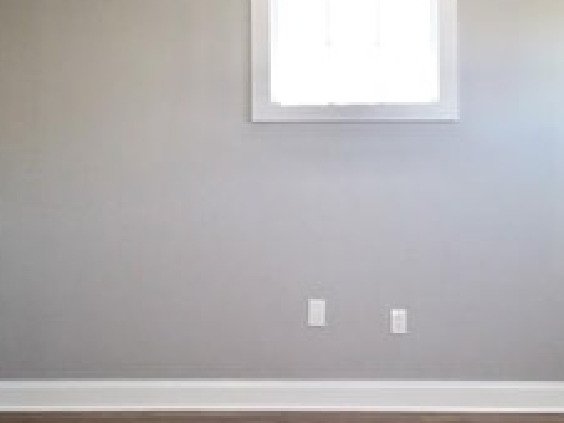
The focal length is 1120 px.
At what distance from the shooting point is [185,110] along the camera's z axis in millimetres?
5252

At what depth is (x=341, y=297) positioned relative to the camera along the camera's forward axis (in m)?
5.29

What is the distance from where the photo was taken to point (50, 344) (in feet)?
17.7

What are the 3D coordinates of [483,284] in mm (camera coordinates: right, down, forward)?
(946, 343, 5227)

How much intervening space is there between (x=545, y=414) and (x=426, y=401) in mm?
556

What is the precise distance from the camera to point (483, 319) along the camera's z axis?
524cm

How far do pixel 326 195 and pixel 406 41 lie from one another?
2.67ft

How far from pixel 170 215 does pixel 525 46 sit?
1.83 m

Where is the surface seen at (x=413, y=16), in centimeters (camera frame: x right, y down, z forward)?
(62, -91, 518)

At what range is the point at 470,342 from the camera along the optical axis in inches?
207

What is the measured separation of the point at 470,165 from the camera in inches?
204

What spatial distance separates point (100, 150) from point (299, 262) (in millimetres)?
1070

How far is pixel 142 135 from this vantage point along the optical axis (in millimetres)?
5278

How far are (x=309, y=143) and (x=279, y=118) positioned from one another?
18 cm

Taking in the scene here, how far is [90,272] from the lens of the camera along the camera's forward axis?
5.36 metres

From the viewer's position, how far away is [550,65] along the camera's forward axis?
5.09 metres

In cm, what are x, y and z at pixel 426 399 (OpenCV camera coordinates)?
(68, 88, 529)

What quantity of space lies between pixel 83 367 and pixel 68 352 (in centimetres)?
10
